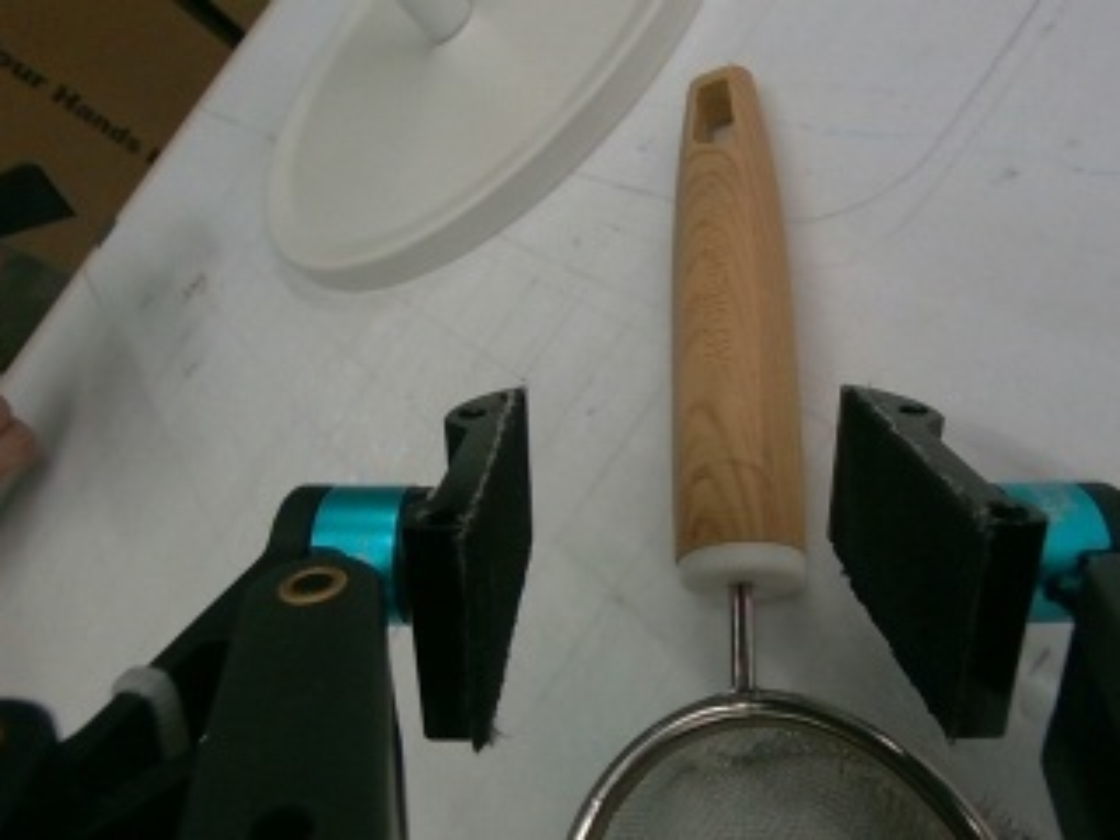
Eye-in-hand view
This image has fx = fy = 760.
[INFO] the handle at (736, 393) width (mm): 21
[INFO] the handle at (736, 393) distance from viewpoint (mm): 131
